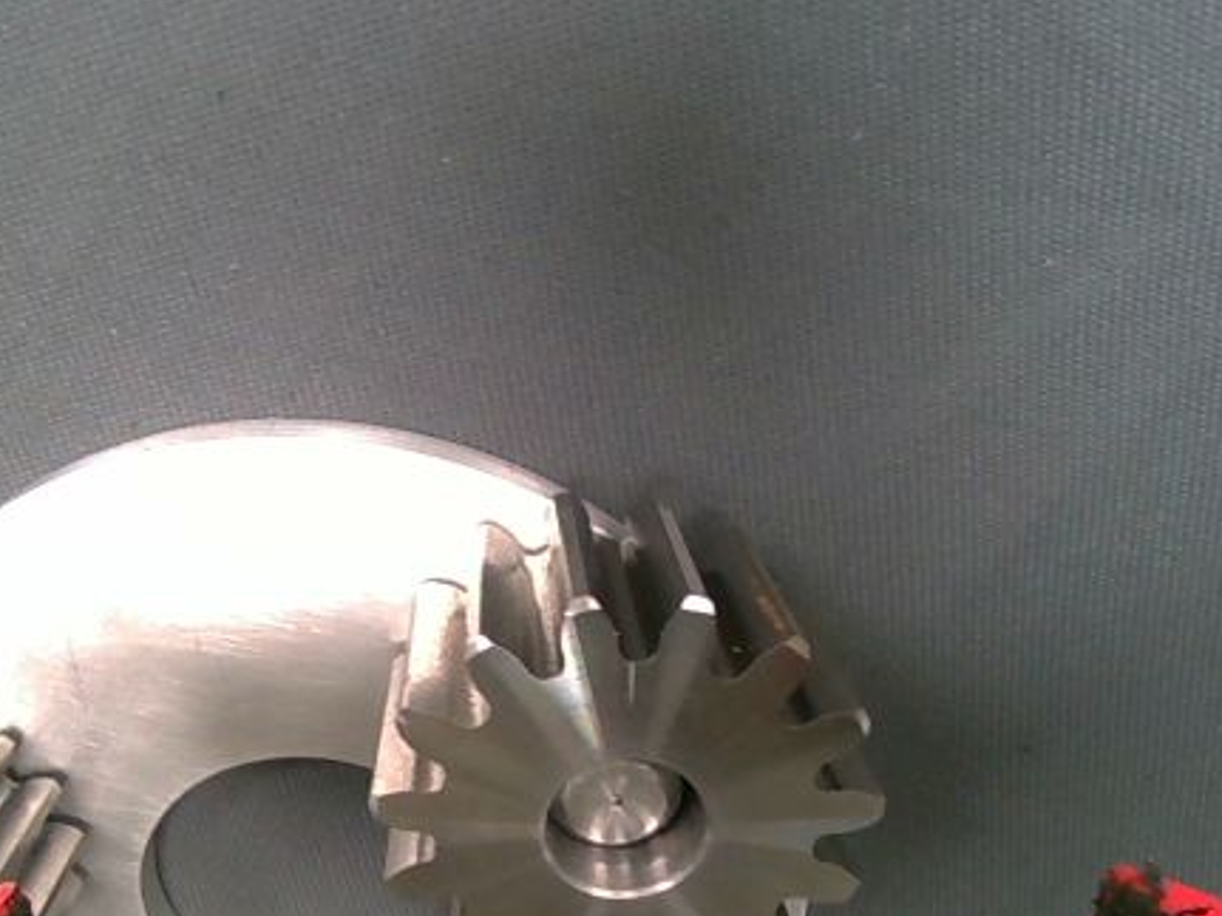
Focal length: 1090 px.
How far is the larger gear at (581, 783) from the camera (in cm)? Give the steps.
Real size ≈ 4.6 cm
Endpoints: (416, 894), (802, 635)
Apparent size = √((802 - 416)² + (894 - 635)²) = 465 px
Depth = focal length × real size / apparent size = 1090 × 4.6 / 465 = 10.8 cm
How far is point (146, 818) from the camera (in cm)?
14.7
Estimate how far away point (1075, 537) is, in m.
0.135
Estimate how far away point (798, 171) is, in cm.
11.6
